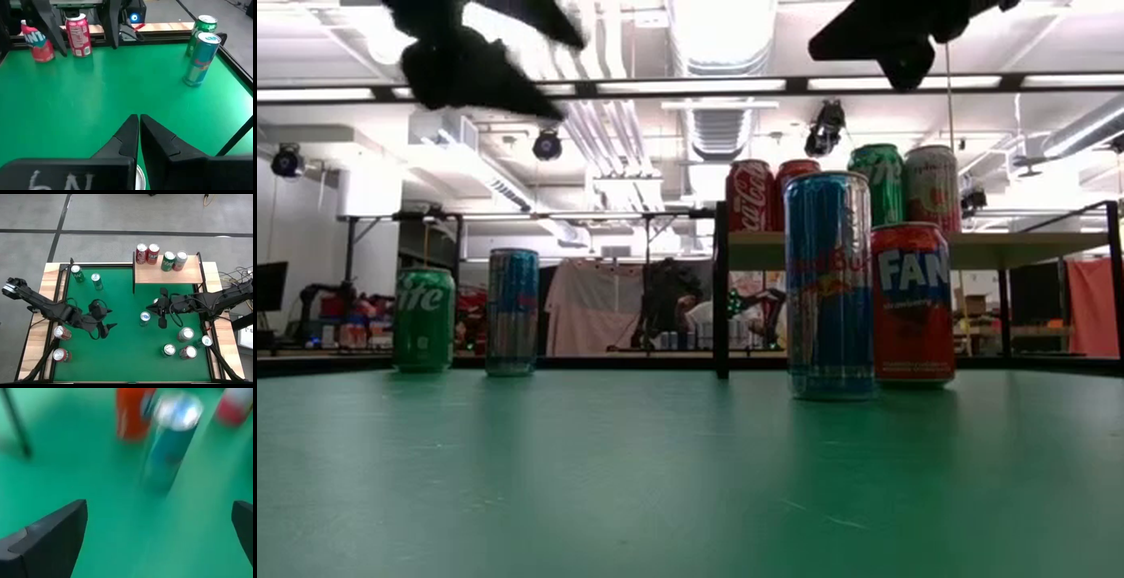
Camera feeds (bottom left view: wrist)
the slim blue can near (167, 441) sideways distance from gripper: right: 2.0 cm
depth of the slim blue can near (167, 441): 25.5 cm
